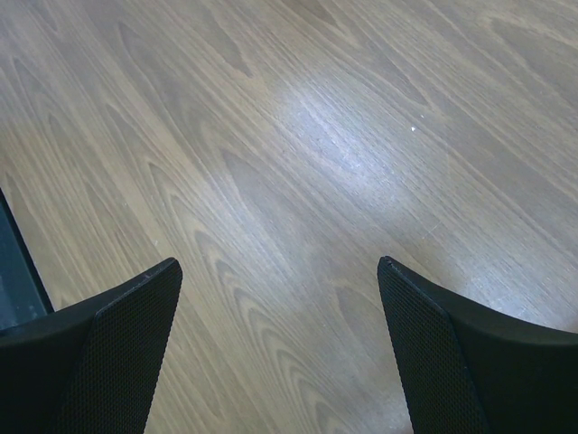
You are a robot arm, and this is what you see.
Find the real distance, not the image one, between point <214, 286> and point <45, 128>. Around 0.301 metres
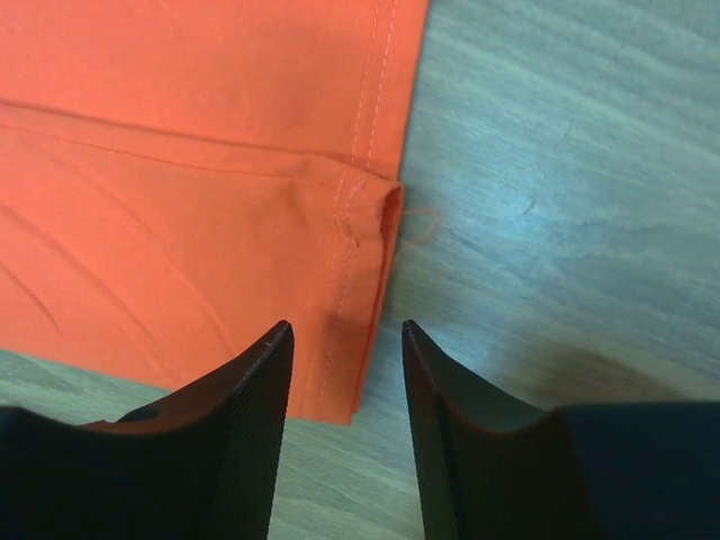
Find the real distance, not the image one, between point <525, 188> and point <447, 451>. Around 0.120 metres
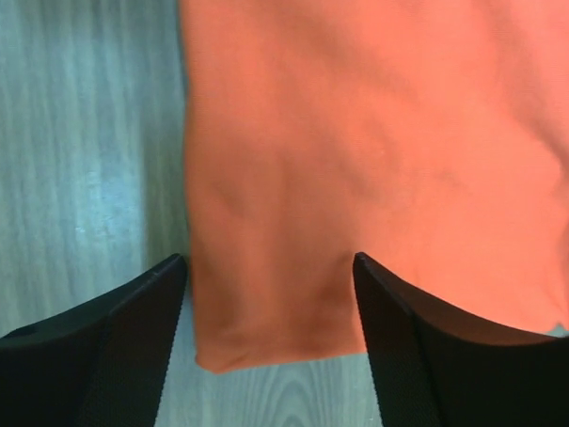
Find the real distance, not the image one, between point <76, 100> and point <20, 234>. Around 0.056 metres
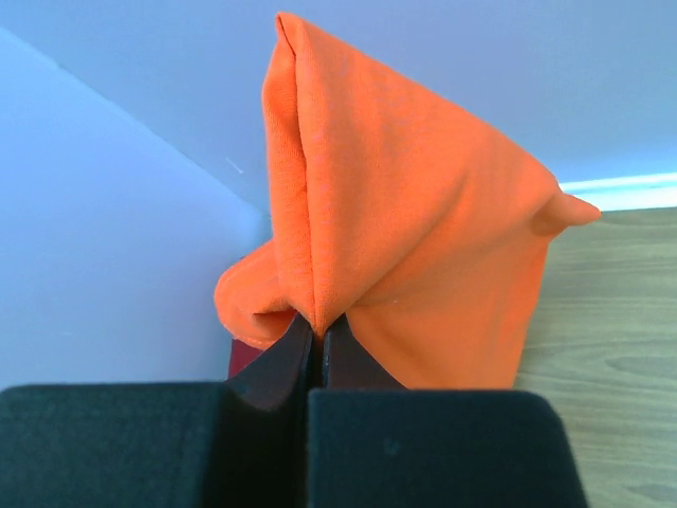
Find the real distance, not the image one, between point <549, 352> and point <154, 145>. Around 0.436 metres
